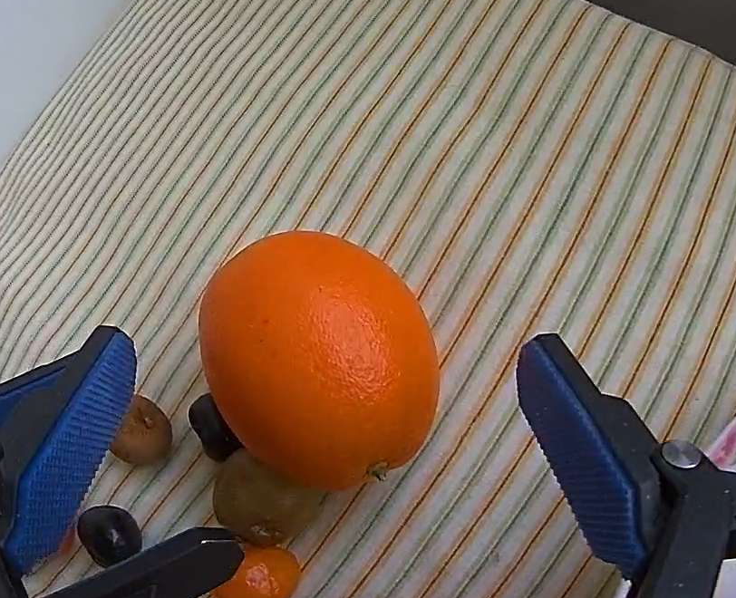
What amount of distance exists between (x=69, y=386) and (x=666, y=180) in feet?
0.589

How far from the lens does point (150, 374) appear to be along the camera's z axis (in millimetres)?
201

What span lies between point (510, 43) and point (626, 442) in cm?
17.0

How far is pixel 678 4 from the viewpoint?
290 millimetres

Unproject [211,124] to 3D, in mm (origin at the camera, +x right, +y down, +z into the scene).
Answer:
(-69, -76, 230)

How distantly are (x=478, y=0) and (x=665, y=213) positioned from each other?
11.9 centimetres

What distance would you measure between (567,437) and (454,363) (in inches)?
3.21

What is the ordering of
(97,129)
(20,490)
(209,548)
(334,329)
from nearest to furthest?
(20,490) < (209,548) < (334,329) < (97,129)

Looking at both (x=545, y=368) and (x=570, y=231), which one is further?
(x=570, y=231)

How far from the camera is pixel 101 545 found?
0.165 m

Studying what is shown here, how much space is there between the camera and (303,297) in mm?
133

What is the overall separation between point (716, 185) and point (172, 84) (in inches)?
9.52

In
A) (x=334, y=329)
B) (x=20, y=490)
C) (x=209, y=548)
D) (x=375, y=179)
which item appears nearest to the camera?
(x=20, y=490)

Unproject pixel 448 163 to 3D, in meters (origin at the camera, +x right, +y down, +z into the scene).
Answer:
(0.029, -0.047, 0.191)

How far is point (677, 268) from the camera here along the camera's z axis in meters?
0.158

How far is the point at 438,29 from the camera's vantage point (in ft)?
0.687

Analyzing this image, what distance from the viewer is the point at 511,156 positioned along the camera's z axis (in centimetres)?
18.5

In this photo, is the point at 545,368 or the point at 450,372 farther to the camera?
the point at 450,372

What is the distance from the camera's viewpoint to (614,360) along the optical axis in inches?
6.21

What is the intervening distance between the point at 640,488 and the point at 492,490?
9.2 cm

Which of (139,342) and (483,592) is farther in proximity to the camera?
(139,342)

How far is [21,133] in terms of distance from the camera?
0.279 meters

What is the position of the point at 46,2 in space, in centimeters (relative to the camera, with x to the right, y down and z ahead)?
(-18.2, -16.1, 24.3)
